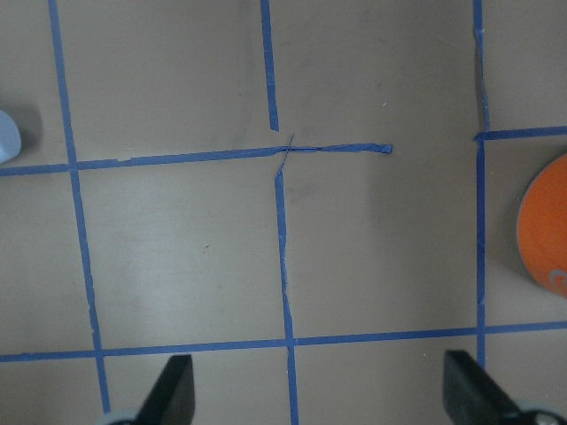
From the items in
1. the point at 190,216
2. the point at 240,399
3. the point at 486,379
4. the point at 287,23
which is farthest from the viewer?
the point at 240,399

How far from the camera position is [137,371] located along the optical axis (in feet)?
1.750

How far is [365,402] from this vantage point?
0.533m

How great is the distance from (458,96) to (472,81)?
0.075 feet

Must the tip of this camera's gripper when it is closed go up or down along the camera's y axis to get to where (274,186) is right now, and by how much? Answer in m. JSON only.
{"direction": "up", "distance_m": 0.089}

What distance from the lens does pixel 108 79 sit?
0.481m

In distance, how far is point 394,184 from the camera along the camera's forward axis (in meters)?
0.493

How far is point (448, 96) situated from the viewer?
476 mm

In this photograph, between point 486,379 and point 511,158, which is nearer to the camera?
point 486,379

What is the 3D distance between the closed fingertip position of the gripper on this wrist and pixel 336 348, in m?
0.385

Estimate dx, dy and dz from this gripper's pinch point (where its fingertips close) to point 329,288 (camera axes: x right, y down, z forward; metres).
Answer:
(0.043, 0.037, 0.352)

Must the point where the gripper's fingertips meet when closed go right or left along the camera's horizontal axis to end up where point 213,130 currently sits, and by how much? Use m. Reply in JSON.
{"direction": "left", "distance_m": 0.096}

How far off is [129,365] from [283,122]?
0.366 meters

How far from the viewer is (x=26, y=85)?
19.00 inches

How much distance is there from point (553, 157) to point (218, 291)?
433mm

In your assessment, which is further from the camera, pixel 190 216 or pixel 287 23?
pixel 190 216

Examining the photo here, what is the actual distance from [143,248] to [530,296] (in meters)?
0.482

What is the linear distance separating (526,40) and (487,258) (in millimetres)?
257

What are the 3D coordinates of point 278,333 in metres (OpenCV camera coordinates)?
(-0.009, 0.153, 0.522)

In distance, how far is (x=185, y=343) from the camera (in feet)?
1.728

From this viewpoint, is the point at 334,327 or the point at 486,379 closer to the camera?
the point at 486,379

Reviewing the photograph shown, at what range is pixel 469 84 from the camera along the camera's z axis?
1.556 feet

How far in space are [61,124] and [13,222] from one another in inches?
5.43

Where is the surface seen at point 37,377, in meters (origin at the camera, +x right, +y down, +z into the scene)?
(-0.325, 0.217, 0.537)

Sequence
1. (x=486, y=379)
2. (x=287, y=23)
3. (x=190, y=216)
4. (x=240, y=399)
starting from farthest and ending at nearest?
(x=240, y=399)
(x=190, y=216)
(x=287, y=23)
(x=486, y=379)

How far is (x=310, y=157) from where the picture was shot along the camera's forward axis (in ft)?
1.608

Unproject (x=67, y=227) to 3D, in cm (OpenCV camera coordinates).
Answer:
(-26.8, 1.8, 50.8)
